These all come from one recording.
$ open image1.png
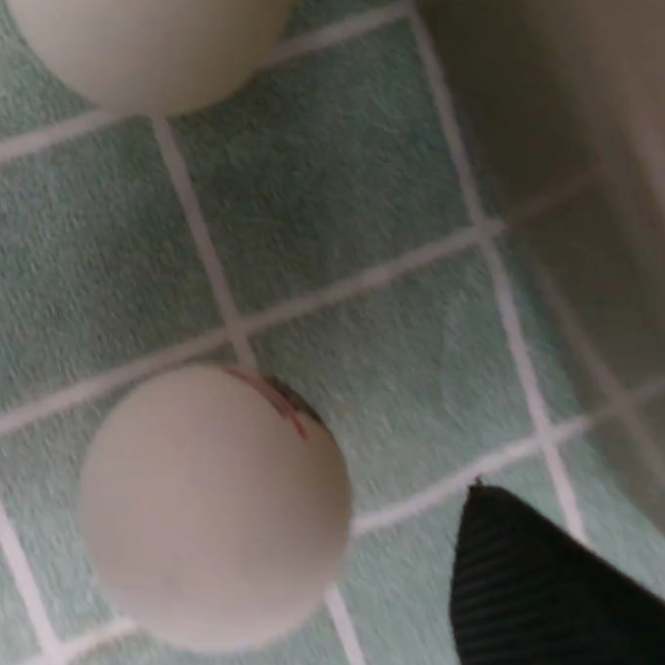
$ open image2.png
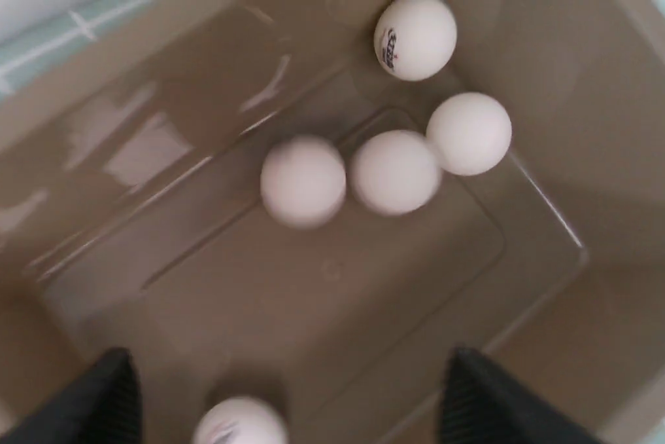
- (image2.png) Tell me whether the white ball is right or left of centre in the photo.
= right
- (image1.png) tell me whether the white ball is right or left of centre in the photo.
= left
